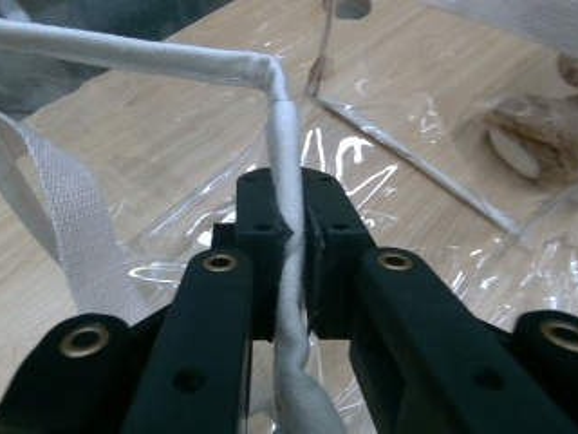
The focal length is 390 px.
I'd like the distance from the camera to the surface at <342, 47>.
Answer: The surface at <342, 47> is at a depth of 391 mm.
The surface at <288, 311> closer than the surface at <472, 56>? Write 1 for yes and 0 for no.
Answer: 1
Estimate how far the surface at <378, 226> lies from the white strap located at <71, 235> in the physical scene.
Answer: The segment joining the white strap located at <71, 235> and the surface at <378, 226> has a length of 221 mm.
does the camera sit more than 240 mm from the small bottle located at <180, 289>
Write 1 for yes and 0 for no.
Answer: This photo doesn't show any small bottle.
